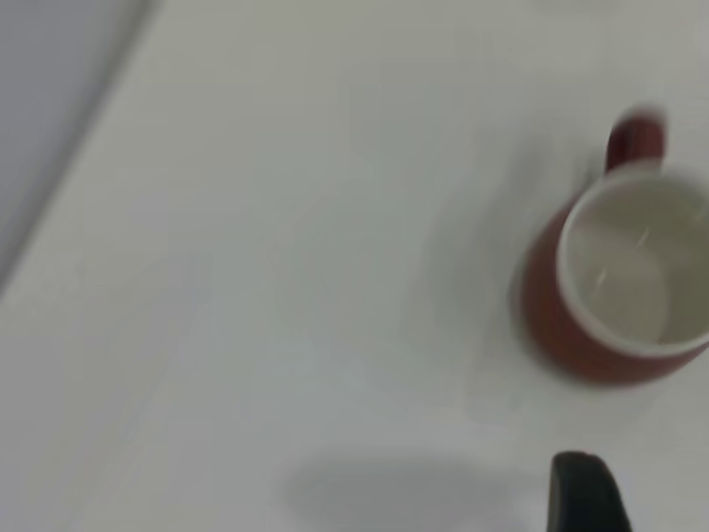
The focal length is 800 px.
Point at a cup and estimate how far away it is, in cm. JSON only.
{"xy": [634, 282], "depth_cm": 41.0}
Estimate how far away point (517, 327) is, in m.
0.45
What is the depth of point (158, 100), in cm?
47.8
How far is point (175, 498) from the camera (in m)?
0.43
